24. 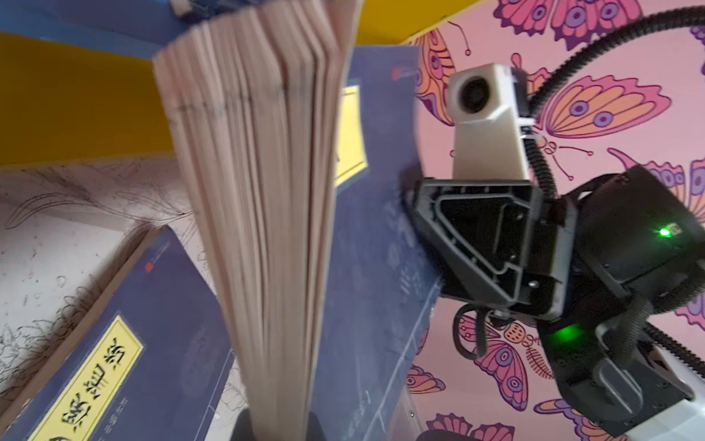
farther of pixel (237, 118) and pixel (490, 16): Pixel (490, 16)
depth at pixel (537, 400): 0.71 meters
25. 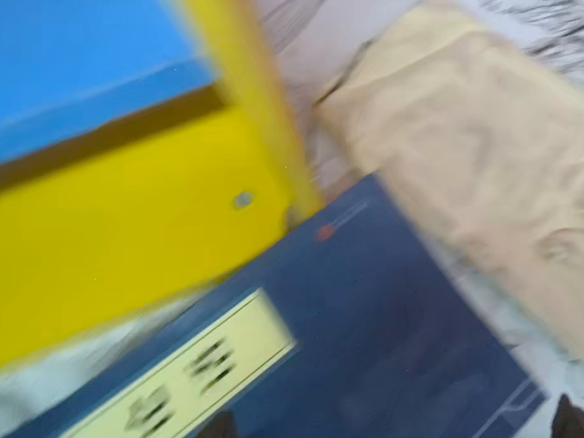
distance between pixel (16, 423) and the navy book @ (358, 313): 0.18 meters
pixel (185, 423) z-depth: 0.20 meters
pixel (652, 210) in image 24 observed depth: 0.27 meters
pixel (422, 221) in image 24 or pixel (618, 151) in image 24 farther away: Pixel (618, 151) in image 24
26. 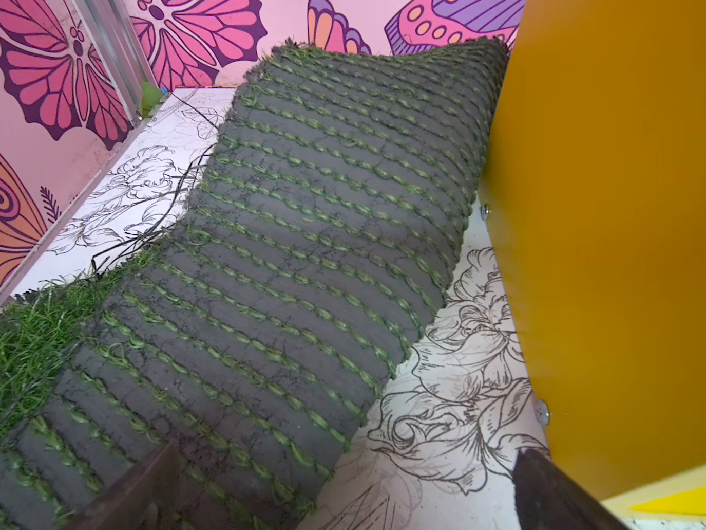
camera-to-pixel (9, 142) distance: 0.28 meters
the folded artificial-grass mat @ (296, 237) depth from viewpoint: 0.17 meters
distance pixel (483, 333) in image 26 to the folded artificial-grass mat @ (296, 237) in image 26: 0.11 meters
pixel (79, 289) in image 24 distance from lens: 0.22 meters
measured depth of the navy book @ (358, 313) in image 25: 0.20 meters
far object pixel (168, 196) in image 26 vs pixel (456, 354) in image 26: Pixel (168, 196) in image 26
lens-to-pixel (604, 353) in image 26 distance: 0.12 meters
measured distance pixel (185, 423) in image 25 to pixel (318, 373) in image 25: 0.06 meters
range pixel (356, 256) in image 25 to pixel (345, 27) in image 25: 0.18 meters
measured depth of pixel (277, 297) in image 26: 0.15 meters
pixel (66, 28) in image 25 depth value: 0.14 meters
